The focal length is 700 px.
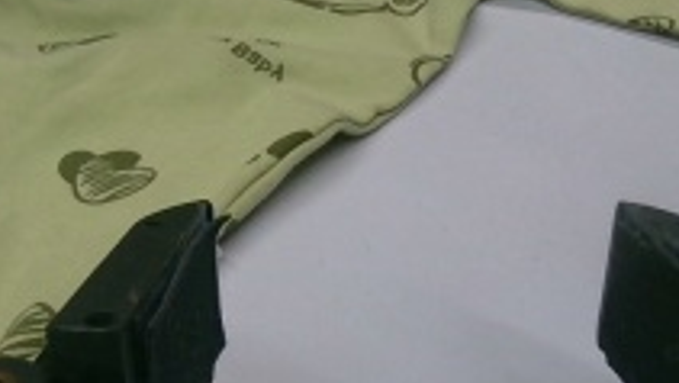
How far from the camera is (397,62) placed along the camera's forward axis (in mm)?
248

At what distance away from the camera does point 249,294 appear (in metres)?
0.177

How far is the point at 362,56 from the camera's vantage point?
25.4 cm

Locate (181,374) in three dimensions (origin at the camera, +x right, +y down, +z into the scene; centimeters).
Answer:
(-1.8, 2.2, 8.1)

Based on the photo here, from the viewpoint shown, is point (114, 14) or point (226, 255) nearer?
point (226, 255)

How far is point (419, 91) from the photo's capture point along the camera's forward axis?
0.806 ft

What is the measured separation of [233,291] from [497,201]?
0.078m

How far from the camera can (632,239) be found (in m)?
0.093

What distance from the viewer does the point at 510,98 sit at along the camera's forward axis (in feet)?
0.788

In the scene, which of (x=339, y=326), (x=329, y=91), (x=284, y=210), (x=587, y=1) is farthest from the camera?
(x=587, y=1)

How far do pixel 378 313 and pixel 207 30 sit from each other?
5.59 inches

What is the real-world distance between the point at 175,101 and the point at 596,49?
0.155m

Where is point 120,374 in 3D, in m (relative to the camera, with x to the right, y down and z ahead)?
(-0.021, 0.018, 0.068)

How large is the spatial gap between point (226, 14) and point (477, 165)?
5.06 inches

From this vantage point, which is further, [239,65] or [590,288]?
[239,65]

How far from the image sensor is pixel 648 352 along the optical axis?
8.9 centimetres

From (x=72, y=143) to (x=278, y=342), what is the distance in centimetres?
10.5

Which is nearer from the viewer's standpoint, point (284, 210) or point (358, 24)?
point (284, 210)

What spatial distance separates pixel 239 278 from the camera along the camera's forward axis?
181 mm

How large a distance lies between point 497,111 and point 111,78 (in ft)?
0.426

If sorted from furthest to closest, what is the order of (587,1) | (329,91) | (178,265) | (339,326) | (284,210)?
(587,1)
(329,91)
(284,210)
(339,326)
(178,265)

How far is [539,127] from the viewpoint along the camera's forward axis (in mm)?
225

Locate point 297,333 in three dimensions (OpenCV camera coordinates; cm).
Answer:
(-1.0, 3.4, 16.5)
